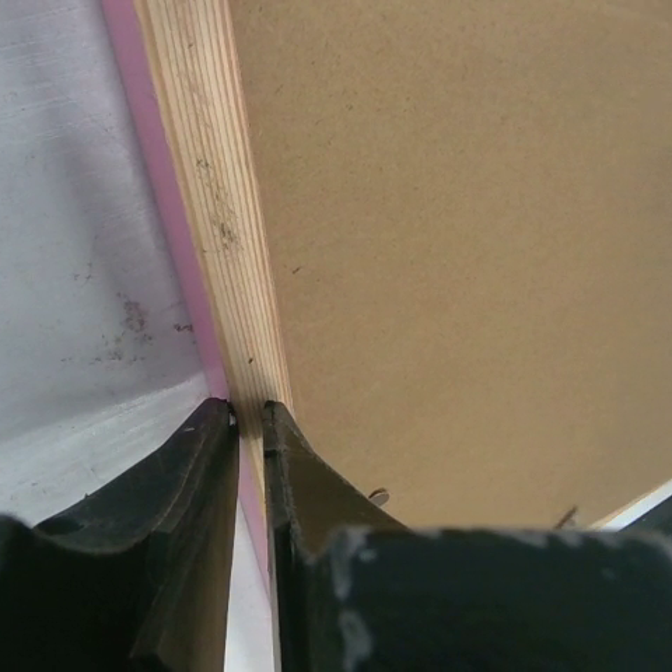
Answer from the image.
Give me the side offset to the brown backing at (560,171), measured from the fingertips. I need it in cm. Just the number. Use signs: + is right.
9.0
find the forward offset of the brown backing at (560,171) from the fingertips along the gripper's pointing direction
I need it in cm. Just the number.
7.0
